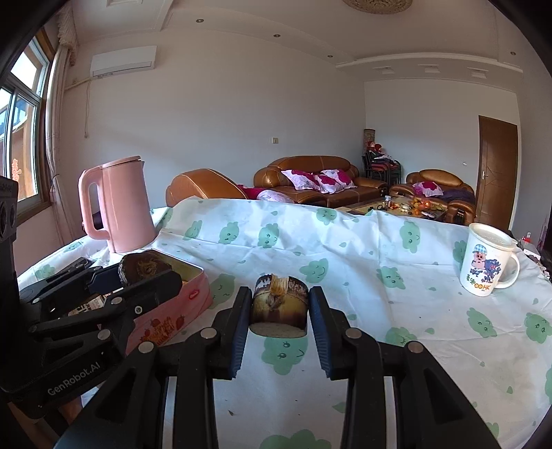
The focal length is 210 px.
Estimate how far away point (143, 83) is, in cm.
156.2
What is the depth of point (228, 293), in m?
0.28
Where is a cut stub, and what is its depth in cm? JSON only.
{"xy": [280, 299], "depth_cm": 10.6}
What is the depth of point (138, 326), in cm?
16.2
